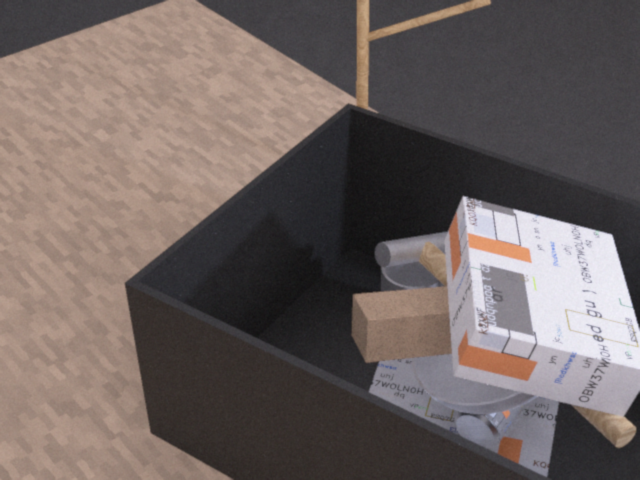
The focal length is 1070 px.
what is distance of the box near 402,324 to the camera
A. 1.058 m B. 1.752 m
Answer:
A.
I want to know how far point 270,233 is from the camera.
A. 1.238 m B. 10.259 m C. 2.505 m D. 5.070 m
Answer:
A.
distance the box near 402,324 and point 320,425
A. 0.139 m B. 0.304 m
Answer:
A.
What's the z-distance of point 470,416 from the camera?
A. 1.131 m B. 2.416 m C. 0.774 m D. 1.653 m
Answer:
A.
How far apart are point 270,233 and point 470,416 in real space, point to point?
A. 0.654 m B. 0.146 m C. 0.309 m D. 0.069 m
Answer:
C.
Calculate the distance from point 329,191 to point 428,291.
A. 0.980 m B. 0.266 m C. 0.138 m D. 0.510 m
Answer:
B.
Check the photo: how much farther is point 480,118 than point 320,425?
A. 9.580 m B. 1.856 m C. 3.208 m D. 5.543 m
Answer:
B.
